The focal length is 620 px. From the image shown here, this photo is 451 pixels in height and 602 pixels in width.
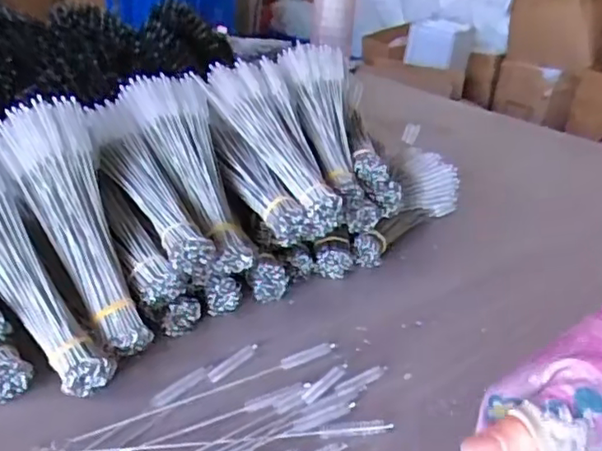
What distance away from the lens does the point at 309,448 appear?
1.436 feet

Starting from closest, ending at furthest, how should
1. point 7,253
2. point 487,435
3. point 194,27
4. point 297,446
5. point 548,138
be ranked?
point 487,435, point 297,446, point 7,253, point 194,27, point 548,138

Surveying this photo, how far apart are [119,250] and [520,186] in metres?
0.761

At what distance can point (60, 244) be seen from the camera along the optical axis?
531 millimetres

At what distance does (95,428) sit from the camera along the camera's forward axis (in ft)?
1.456

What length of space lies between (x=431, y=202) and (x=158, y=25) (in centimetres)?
48.3

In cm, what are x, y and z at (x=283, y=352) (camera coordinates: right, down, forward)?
(-1.5, 10.9, 53.5)

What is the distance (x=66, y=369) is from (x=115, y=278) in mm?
82

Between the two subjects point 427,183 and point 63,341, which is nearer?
point 63,341

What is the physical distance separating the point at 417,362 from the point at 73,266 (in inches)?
12.00

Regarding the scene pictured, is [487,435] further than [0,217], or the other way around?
[0,217]

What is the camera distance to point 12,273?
0.492 metres

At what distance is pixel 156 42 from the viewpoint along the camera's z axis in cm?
93.8

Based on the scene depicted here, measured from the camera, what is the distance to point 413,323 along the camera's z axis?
23.42 inches

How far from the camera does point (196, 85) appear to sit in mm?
690

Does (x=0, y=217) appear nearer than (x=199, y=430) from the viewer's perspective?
No

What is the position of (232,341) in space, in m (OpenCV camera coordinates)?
(-0.060, 0.102, 0.548)

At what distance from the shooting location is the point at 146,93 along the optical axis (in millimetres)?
654

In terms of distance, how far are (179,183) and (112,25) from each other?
1.434ft

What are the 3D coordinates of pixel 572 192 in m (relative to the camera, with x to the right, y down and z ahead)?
(0.457, -0.055, 1.031)

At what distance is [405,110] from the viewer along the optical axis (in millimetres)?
1312

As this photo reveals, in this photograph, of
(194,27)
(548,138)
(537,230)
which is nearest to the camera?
(537,230)

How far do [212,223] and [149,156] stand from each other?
0.330 ft
